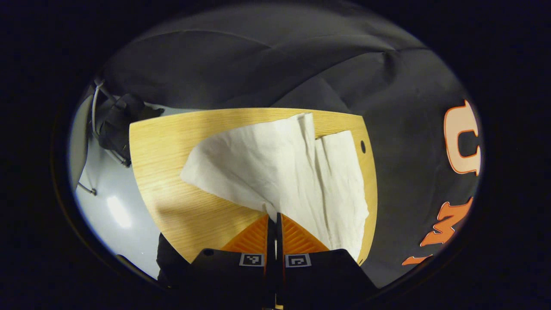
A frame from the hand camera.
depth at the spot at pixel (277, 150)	9.2 in.
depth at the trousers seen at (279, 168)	9.2 in.
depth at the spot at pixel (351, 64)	14.3 in.
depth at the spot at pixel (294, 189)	9.7 in.
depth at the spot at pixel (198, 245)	5.4 in.
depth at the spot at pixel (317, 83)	20.1 in.
